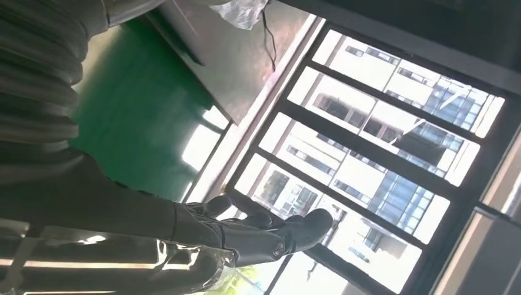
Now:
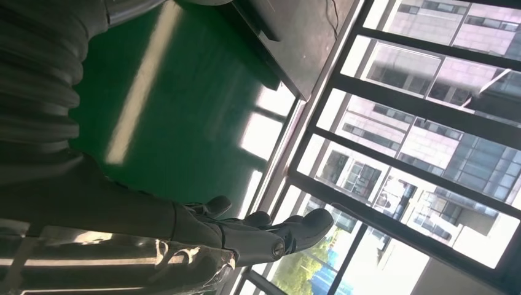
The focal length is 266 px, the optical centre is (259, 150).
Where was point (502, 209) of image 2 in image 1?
[410, 241]
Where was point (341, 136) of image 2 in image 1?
[282, 160]
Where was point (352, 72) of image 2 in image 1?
[299, 99]
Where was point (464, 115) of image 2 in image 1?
[390, 153]
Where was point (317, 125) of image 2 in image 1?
[260, 145]
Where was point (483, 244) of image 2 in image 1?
[395, 270]
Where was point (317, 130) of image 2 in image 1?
[259, 150]
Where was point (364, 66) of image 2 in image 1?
[310, 95]
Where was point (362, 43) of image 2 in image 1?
[311, 75]
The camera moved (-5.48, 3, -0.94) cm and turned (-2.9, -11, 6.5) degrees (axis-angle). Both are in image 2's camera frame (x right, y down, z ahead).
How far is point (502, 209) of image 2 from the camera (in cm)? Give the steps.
Match in image 1: (410, 241)
Lens distortion: small
With the camera's turn undone = (410, 241) rotated by (2.9, 11, -6.5) degrees = (494, 215)
Disparity in x = 494 - 502 = -8 px, too small to triangulate
Depth ≈ 194.6 cm
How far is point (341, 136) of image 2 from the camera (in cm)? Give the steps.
Match in image 1: (282, 160)
Lens distortion: small
With the camera's turn undone = (282, 160) rotated by (2.9, 11, -6.5) degrees = (335, 141)
Disparity in x = 335 - 341 = -6 px, too small to triangulate
Depth ≈ 239.4 cm
